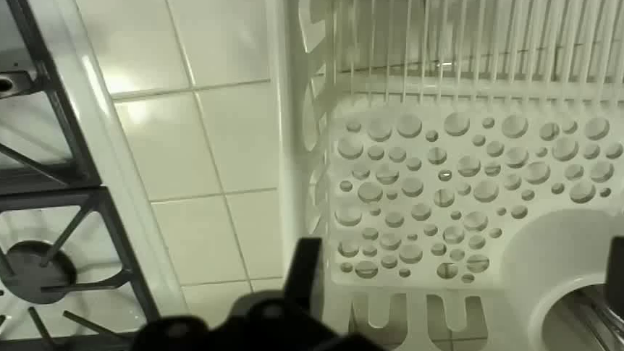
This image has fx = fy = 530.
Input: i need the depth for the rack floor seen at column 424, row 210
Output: Close to 21.1 inches.
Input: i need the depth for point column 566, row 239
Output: Close to 18.7 inches.
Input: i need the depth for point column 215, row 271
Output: Close to 24.5 inches.
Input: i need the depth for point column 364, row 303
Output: Close to 22.3 inches.
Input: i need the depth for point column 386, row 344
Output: Close to 20.6 inches.
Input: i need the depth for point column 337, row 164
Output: Close to 20.7 inches.
